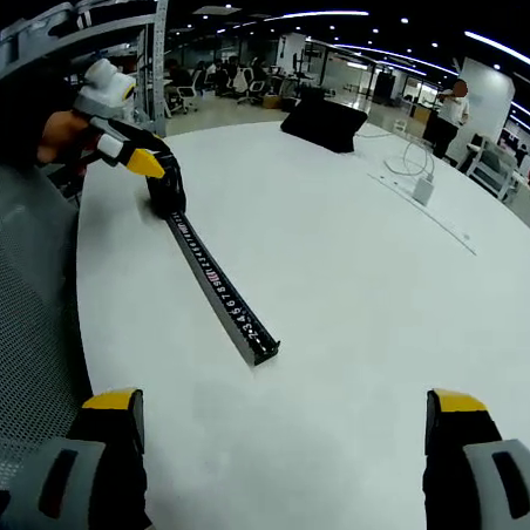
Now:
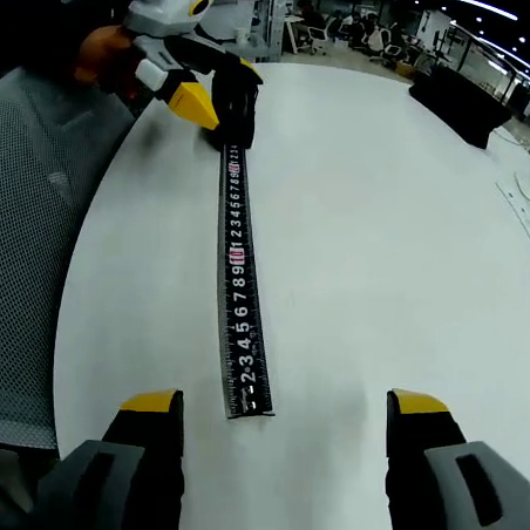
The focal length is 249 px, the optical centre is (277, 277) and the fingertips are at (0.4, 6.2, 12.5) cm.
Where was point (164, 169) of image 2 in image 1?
[126, 238]
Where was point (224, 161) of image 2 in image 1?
[173, 224]
